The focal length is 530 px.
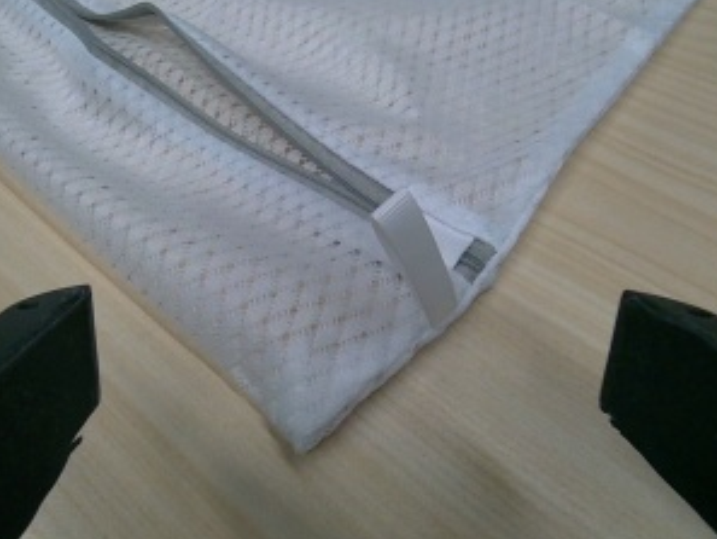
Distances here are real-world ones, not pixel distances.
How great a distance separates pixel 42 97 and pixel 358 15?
0.409ft

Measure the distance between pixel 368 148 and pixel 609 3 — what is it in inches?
5.32

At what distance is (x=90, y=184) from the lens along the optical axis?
15.3 cm

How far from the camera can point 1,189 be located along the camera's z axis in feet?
0.504

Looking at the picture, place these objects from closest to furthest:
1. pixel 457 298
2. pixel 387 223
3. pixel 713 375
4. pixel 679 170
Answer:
1. pixel 713 375
2. pixel 387 223
3. pixel 457 298
4. pixel 679 170

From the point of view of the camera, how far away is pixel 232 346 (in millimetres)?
131

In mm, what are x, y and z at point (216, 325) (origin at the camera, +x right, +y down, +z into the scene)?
(-37, 15, 134)

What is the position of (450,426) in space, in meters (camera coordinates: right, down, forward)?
(0.021, 0.036, 0.124)

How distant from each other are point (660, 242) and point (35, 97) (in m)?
0.210

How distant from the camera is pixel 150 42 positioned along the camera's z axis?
197mm

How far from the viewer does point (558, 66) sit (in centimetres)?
20.0

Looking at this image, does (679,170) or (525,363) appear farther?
(679,170)

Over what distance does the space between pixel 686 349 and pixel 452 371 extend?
6.3 cm

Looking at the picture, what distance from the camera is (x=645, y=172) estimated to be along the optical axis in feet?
0.567

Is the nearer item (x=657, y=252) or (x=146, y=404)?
(x=146, y=404)

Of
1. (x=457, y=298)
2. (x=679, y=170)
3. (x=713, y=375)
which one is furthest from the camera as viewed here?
(x=679, y=170)

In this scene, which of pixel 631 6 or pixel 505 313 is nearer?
pixel 505 313

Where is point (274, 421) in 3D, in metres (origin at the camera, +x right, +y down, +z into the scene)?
(-0.020, 0.036, 0.123)

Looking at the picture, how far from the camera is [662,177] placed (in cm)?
17.2

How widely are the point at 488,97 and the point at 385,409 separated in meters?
0.118

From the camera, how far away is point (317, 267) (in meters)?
0.144

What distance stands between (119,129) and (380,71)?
9.4cm

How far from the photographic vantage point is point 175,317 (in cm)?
13.5
